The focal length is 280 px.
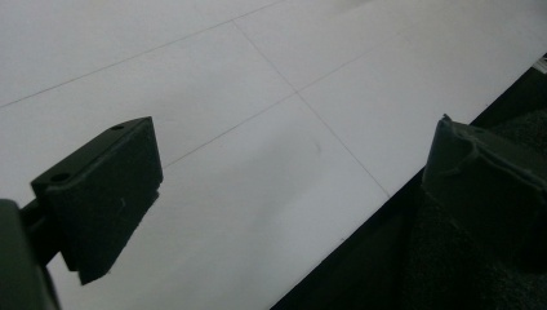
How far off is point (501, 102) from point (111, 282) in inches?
13.98

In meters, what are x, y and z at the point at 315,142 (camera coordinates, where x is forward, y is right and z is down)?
(0.210, 0.031, -0.009)

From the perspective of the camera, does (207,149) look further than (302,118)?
No

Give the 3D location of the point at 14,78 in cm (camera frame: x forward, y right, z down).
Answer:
(18.9, -17.5, -5.2)

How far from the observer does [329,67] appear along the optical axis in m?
0.245

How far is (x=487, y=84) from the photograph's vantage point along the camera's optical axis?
0.898 feet

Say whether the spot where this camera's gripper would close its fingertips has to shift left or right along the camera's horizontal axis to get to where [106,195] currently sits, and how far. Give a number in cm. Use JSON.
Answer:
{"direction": "left", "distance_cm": 4.4}

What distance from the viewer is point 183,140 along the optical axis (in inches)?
7.54

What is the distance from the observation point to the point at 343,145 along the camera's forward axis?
0.701ft

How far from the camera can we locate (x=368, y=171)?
0.681 ft

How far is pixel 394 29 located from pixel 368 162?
161 millimetres

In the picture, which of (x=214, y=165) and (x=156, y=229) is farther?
(x=214, y=165)

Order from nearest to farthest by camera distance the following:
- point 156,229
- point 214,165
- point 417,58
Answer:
point 156,229 → point 214,165 → point 417,58

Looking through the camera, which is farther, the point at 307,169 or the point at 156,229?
the point at 307,169

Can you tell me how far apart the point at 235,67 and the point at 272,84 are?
33 millimetres

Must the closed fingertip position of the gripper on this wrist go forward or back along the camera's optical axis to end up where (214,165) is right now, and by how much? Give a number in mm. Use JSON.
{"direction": "forward", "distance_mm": 80}

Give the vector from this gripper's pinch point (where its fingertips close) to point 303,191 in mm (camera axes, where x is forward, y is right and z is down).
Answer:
(84, 16, 30)

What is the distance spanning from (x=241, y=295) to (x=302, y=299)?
37mm

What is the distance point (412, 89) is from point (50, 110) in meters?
0.282

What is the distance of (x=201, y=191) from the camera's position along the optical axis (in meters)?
0.179

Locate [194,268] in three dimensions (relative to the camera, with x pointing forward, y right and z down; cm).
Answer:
(15.9, -4.5, 6.4)

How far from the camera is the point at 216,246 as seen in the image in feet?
0.546

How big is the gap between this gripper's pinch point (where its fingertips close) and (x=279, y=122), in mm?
106

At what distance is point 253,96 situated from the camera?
218mm

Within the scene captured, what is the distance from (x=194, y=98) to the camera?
0.207 meters

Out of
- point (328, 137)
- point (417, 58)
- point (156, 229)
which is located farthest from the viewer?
point (417, 58)

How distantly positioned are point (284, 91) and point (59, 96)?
0.159m
